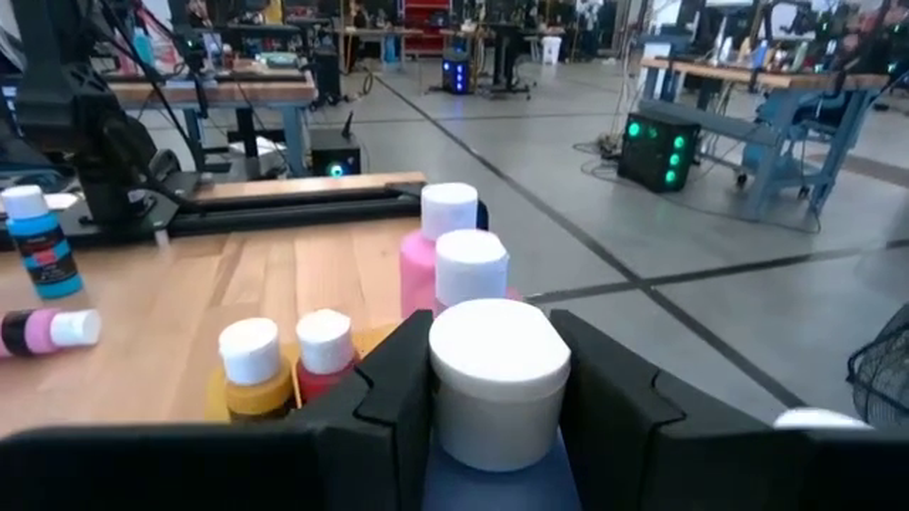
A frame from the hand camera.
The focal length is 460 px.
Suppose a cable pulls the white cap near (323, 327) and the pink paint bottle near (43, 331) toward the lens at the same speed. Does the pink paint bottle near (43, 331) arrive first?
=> no
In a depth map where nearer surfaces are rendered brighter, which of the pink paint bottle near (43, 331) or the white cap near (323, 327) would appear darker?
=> the pink paint bottle
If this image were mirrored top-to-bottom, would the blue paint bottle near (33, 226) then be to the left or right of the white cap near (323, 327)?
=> left
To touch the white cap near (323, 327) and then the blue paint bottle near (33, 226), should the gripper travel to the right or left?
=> left
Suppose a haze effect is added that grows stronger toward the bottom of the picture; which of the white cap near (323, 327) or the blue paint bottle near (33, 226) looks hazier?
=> the white cap
